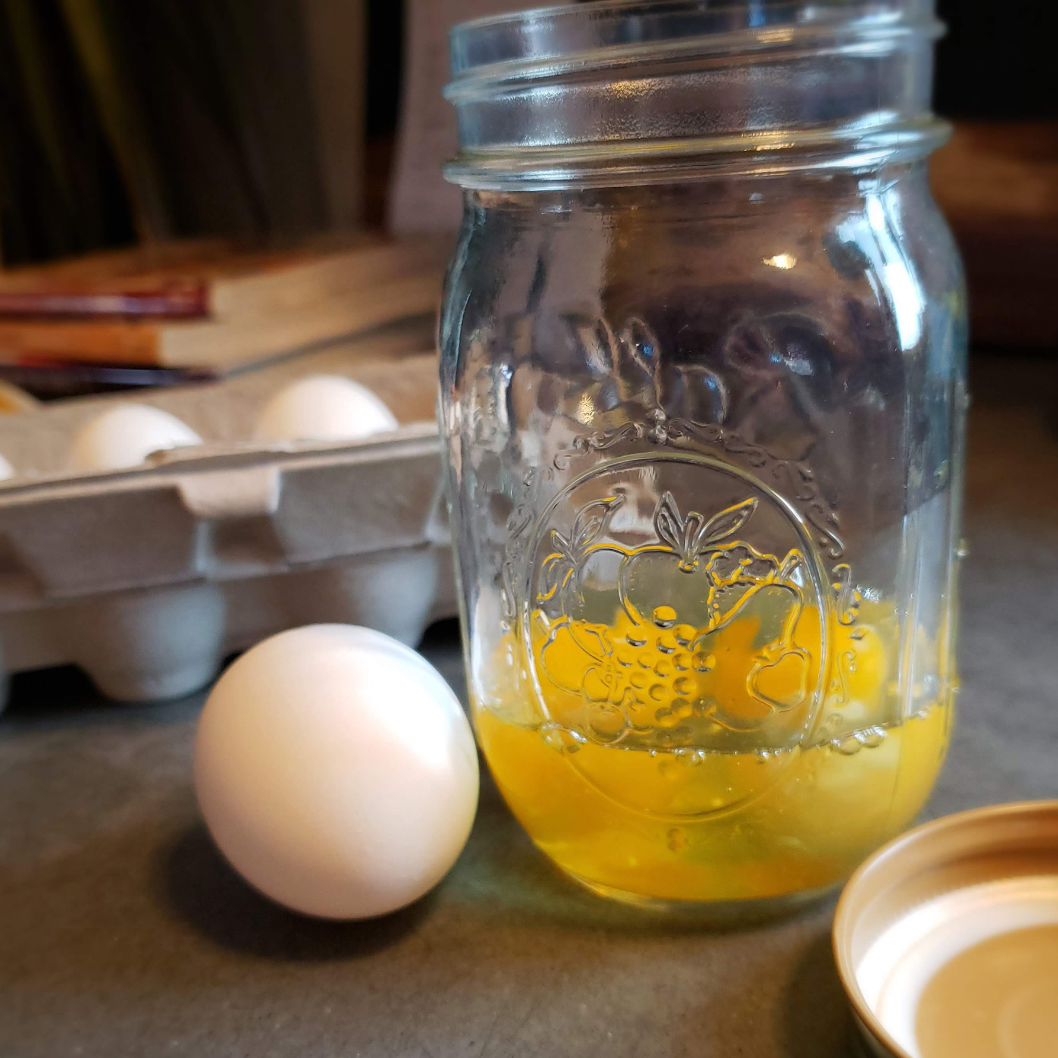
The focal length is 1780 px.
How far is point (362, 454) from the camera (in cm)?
32.8
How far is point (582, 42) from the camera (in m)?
0.250
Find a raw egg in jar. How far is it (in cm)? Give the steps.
Pixel: (707, 749)
Edges: (483, 745), (945, 749)
Size in pixels = sqrt((945 - 483)^2 + (749 - 745)^2) = 462 px
True size: about 7.0 cm
Depth = focal length * true size / size in pixels = 1780 * 7.0 / 462 = 27.0 cm
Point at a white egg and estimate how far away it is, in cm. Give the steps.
Pixel: (337, 770)
Edges: (261, 642), (413, 900)
Size in pixels = sqrt((413 - 261)^2 + (900 - 642)^2) = 299 px
True size: about 4.5 cm
Depth = focal length * true size / size in pixels = 1780 * 4.5 / 299 = 26.8 cm
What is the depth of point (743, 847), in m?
0.271
